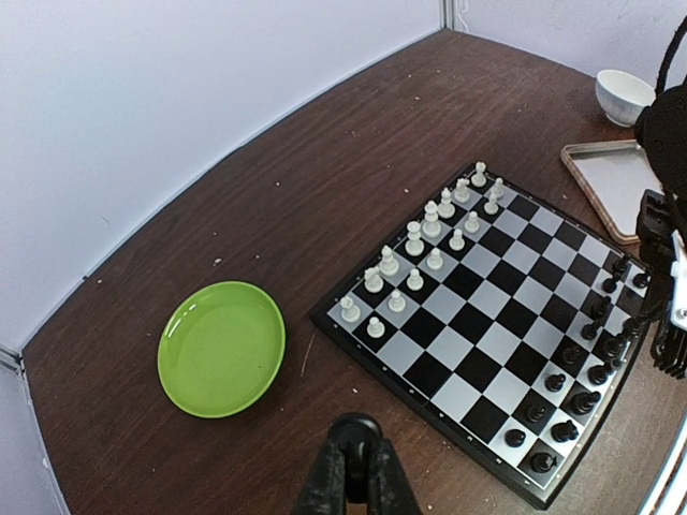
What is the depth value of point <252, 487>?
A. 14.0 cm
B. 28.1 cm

B. 28.1 cm

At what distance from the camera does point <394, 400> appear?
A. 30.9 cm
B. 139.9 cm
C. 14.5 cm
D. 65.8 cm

A. 30.9 cm

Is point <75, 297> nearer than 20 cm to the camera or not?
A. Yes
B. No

B. No

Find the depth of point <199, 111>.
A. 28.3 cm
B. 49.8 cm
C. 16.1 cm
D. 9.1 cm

B. 49.8 cm

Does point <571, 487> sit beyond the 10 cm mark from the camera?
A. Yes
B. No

A. Yes

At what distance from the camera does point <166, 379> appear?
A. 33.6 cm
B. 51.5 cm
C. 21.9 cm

A. 33.6 cm

